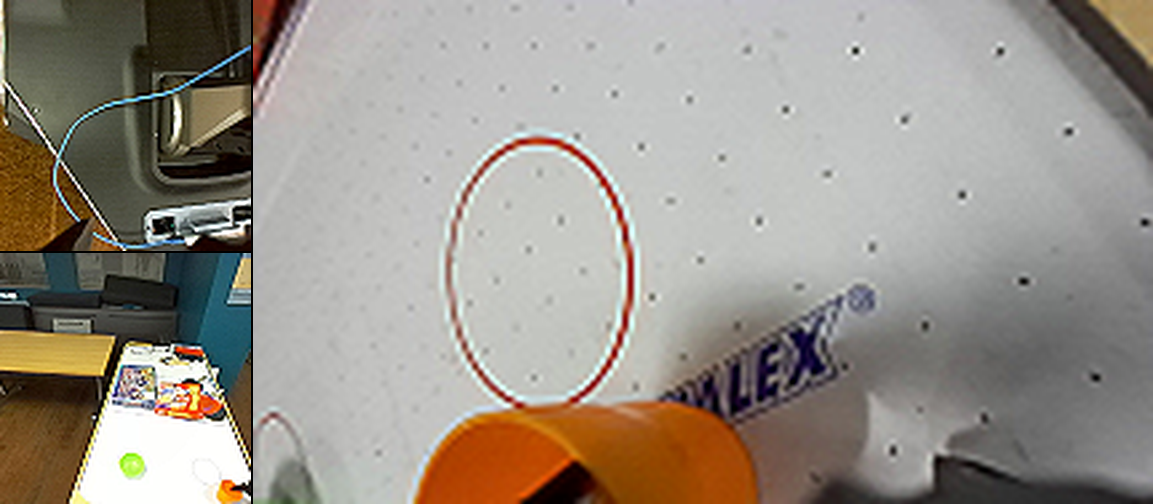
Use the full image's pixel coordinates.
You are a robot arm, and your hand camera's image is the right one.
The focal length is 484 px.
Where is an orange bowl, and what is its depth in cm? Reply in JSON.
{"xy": [587, 452], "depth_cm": 11.1}
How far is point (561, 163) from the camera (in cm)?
21.0
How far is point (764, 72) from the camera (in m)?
0.158
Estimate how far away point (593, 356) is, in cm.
20.1
